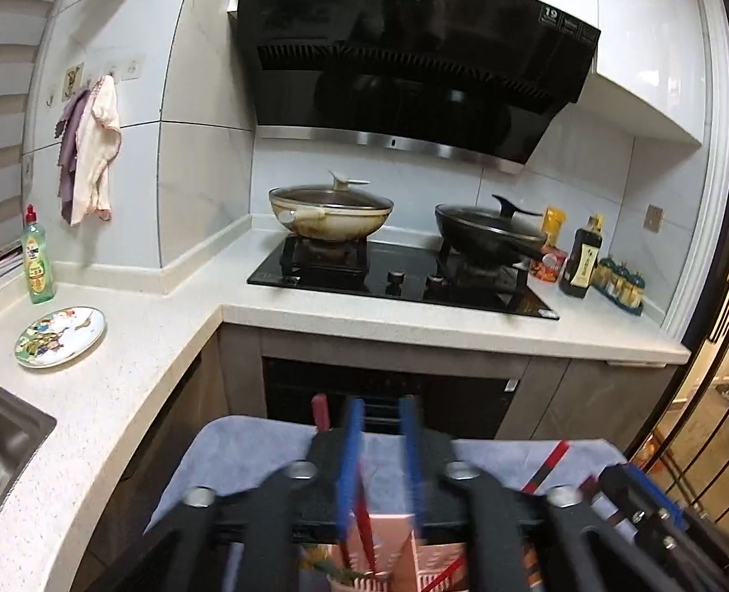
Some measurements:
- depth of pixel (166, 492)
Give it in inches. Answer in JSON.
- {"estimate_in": 12.2}
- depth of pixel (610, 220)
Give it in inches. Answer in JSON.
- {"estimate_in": 43.7}
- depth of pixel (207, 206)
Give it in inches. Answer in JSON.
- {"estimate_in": 31.0}
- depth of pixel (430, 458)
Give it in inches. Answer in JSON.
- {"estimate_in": 3.3}
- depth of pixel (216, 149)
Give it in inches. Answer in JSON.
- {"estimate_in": 30.1}
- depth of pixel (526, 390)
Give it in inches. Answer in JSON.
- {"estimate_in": 28.5}
